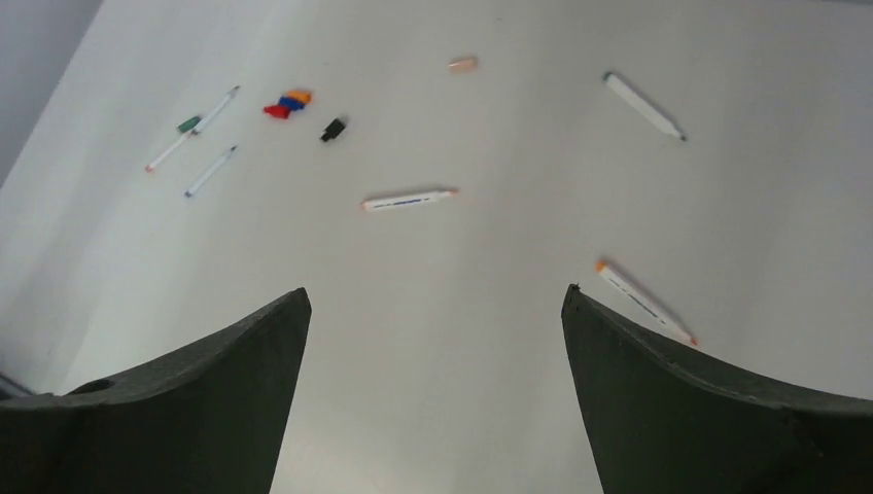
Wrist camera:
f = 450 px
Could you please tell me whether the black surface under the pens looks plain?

It looks plain, but it's whitish-grey, not black.

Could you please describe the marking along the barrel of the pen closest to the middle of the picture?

It has a line of dark blue print running along its white barrel.

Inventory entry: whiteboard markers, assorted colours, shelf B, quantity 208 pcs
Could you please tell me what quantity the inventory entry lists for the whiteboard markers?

The entry lists 208 pcs of whiteboard markers.

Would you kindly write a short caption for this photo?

Scattered pens and a few small colourful items lie before a pair of dark gripper fingers.

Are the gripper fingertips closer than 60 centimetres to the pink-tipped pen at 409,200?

Yes.

